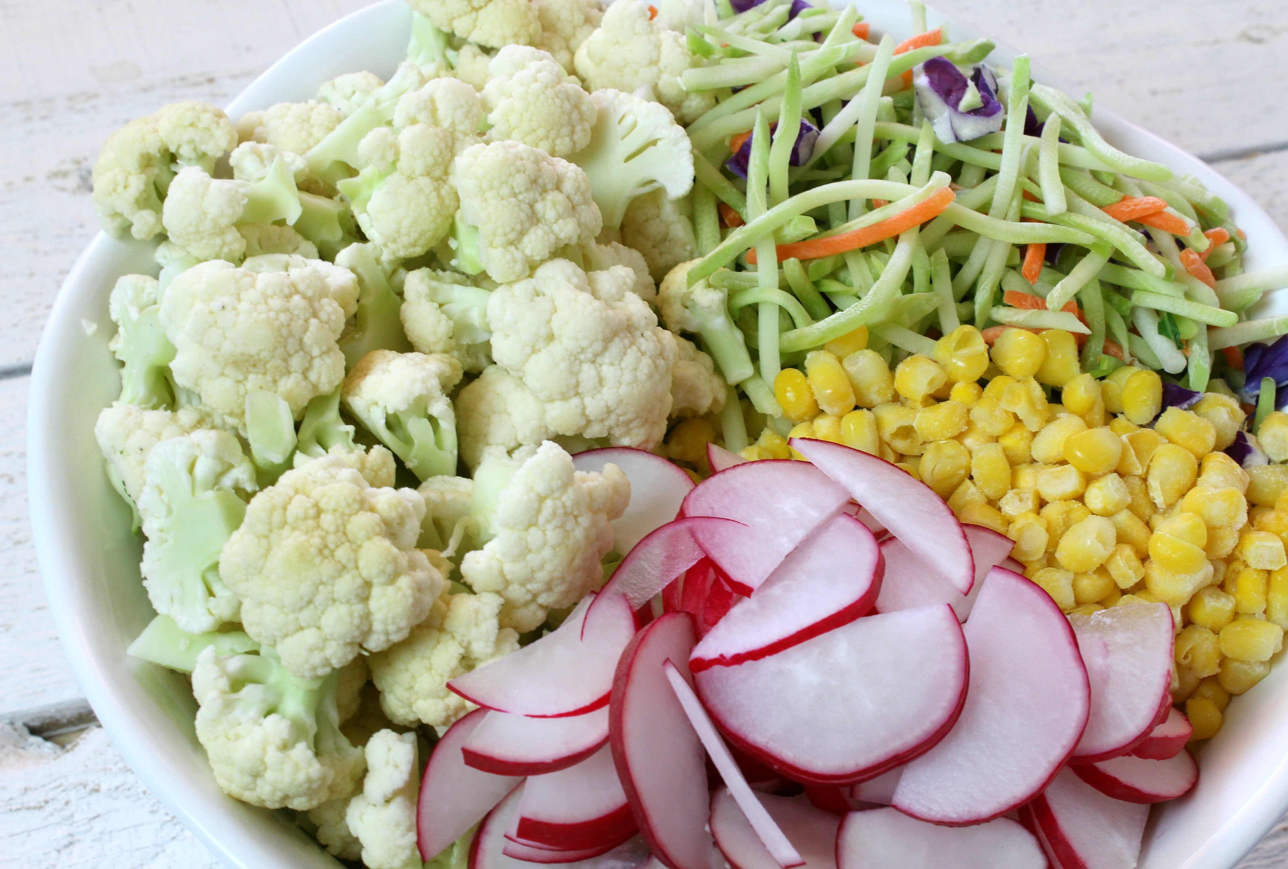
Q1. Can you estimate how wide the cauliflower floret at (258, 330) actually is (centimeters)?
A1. 2.9

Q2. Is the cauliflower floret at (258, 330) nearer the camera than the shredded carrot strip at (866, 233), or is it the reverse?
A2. cauliflower floret

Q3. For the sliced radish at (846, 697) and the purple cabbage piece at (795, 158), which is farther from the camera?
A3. purple cabbage piece

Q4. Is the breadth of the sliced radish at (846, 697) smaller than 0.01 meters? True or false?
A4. false

